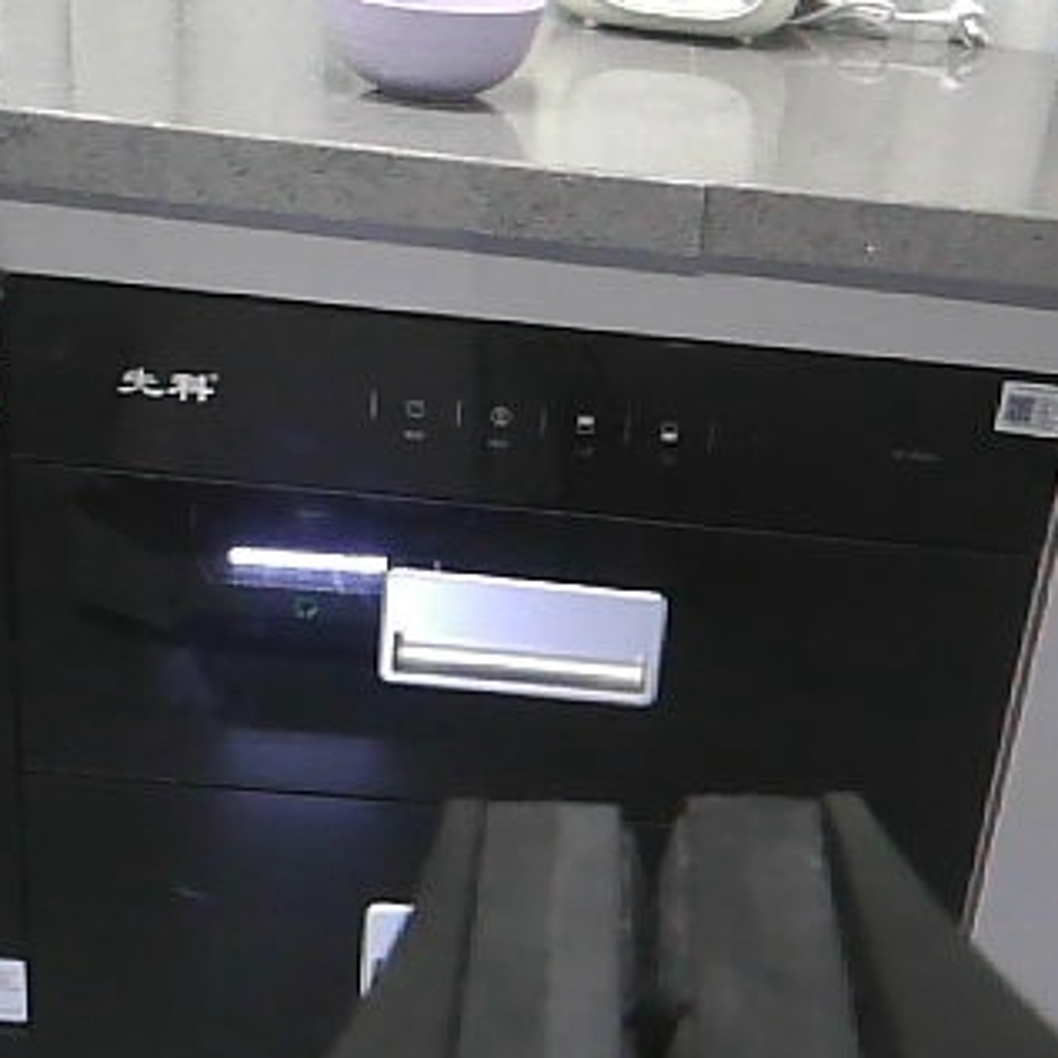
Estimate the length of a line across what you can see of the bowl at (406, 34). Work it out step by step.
True span ≈ 11.6 cm
Edges: (325, 29), (528, 43)
Span in the image = √((528 - 325)² + (43 - 29)²) = 203 px
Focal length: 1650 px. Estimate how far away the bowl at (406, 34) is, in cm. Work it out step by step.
Distance = focal length · true span / span in the image = 1650 · 11.6 / 203 = 94.3 cm
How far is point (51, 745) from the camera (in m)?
1.01
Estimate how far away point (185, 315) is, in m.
0.90
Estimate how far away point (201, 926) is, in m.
1.06
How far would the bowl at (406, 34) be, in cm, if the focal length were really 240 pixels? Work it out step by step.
Distance = focal length · true span / span in the image = 240 · 11.6 / 203 = 13.7 cm
